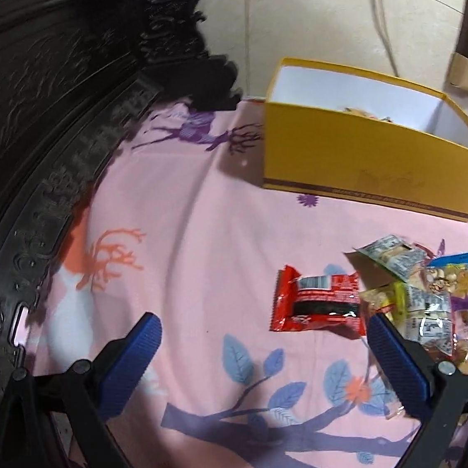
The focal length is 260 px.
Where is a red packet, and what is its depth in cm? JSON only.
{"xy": [315, 303], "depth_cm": 21.3}
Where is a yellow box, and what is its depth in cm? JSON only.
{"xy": [371, 165], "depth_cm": 26.5}
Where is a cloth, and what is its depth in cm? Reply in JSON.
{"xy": [189, 235], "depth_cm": 27.8}
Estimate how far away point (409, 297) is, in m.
0.193
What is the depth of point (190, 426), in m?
0.165
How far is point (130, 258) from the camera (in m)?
0.250
